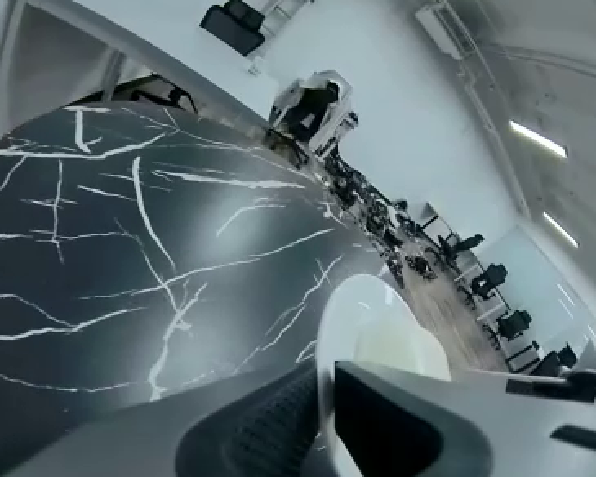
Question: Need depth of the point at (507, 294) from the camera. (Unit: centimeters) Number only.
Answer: 441.9

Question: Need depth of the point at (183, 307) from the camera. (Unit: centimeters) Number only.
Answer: 22.4

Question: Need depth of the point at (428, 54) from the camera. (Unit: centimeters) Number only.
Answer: 333.0

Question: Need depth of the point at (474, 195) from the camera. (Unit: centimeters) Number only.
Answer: 512.6

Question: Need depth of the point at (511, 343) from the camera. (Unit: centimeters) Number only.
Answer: 394.9

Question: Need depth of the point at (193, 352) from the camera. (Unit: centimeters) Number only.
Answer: 20.1

